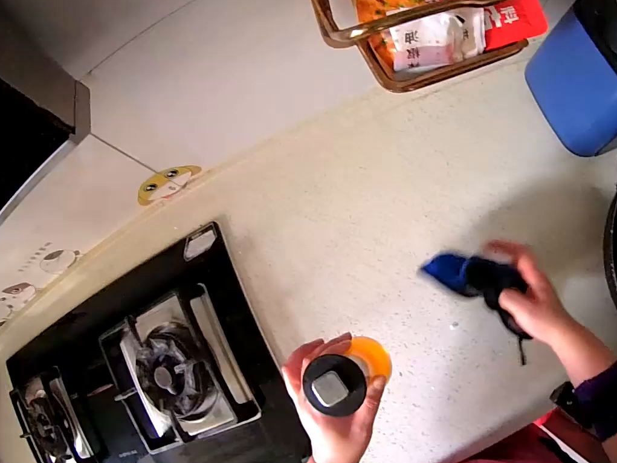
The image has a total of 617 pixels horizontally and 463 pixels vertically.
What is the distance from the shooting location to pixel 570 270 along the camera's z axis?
0.44 m

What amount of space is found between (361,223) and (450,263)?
0.476 feet

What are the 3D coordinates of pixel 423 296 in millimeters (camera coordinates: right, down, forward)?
(157, 91, 494)

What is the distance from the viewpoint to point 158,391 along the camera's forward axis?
1.790ft

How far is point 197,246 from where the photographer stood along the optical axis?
575mm

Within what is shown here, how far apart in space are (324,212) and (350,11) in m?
0.30

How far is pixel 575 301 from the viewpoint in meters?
0.44

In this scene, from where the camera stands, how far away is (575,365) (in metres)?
0.32

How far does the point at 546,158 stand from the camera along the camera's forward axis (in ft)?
1.57

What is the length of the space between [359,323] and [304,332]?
8.2 cm

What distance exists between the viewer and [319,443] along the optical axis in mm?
334

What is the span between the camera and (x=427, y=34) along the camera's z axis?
0.28m

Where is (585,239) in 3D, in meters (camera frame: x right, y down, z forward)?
(0.412, 0.012, 0.447)

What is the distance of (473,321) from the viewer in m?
0.47

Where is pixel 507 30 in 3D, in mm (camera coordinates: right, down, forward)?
(181, -203, 288)
